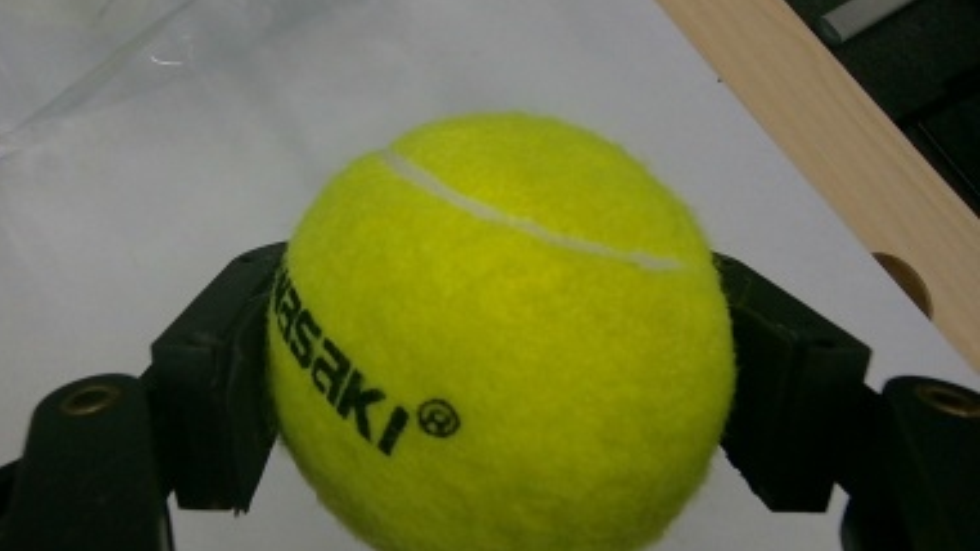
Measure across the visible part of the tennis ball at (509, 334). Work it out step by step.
Real size ≈ 5.8 cm
Opposite edges: (271, 334), (729, 334)
Apparent size = 729 − 271 = 458 px
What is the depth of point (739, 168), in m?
0.285
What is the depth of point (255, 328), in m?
0.077
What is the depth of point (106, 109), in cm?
25.5
